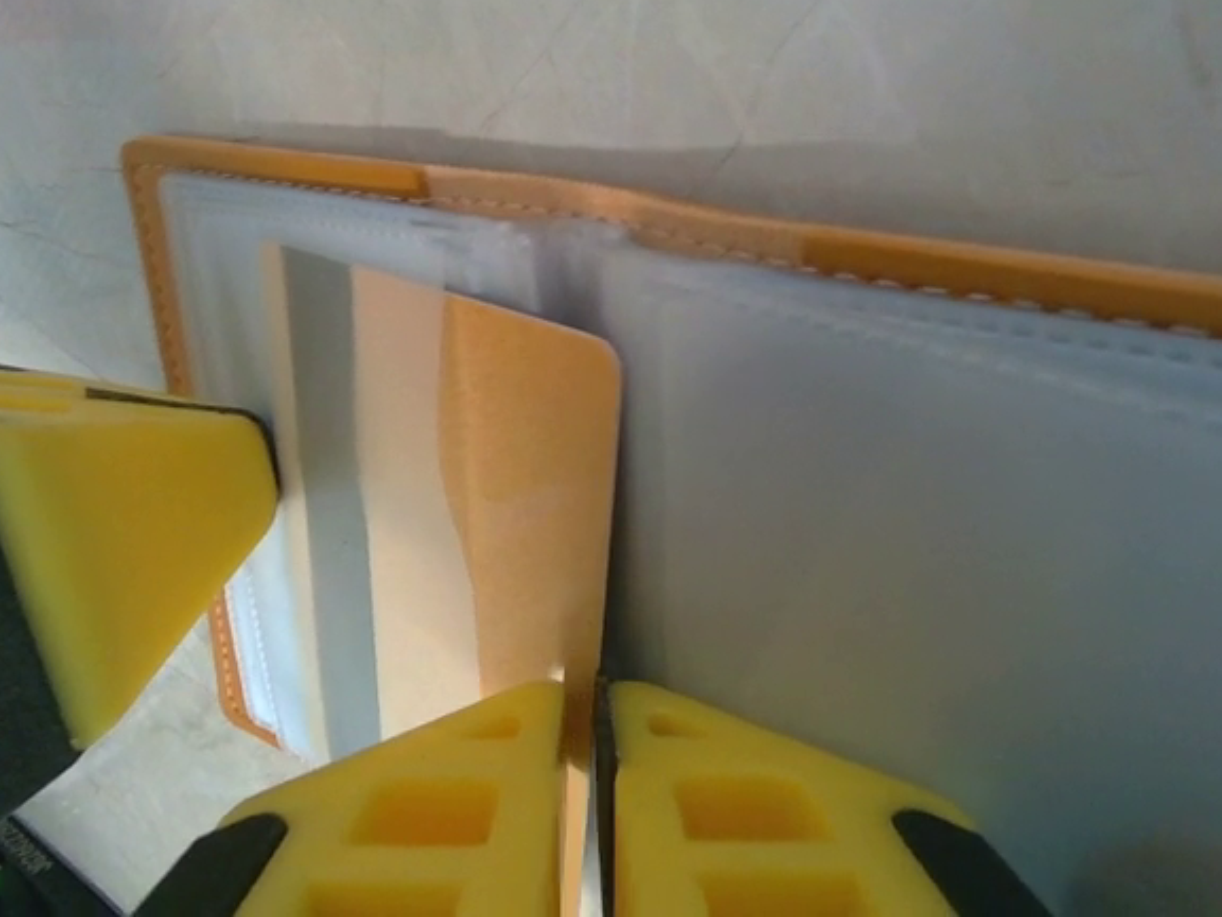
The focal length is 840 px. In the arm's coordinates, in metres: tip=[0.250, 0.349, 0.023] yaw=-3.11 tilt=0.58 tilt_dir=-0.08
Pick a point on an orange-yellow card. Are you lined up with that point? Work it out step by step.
Orange-yellow card: at (476, 514)
Where the gripper would land: (635, 665)
Offset right in the image ≈ -0.013 m
Offset up in the image ≈ 0.022 m
Image right, in the arm's axes = (cos(yaw), sin(yaw)) = (cos(-3.11), sin(-3.11)) = (-1.000, -0.032)
Image up, in the arm's axes = (-sin(yaw), cos(yaw)) = (0.032, -1.000)
Move = offset right * image right + offset up * image up = -0.013 * (-1.000, -0.032) + 0.022 * (0.032, -1.000) = (0.014, -0.022) m
New position = tip + move = (0.250, 0.349) + (0.014, -0.022) = (0.264, 0.327) m
Distance to move = sqrt(0.014^2 + (-0.022)^2) = 0.026 m
Lined up (within 0.02 m)? 0.026 >= 0.02, so no
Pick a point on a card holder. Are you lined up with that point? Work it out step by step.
Card holder: at (921, 535)
Where the gripper would land: (635, 665)
Offset right in the image ≈ 0.031 m
Offset up in the image ≈ 0.033 m
Image right, in the arm's axes = (cos(yaw), sin(yaw)) = (cos(-3.11), sin(-3.11)) = (-1.000, -0.032)
Image up, in the arm's axes = (-sin(yaw), cos(yaw)) = (0.032, -1.000)
Move = offset right * image right + offset up * image up = 0.031 * (-1.000, -0.032) + 0.033 * (0.032, -1.000) = (-0.030, -0.034) m
New position = tip + move = (0.250, 0.349) + (-0.030, -0.034) = (0.220, 0.315) m
Distance to move = sqrt((-0.030)^2 + (-0.034)^2) = 0.045 m
Lined up (within 0.02 m)? 0.045 >= 0.02, so no
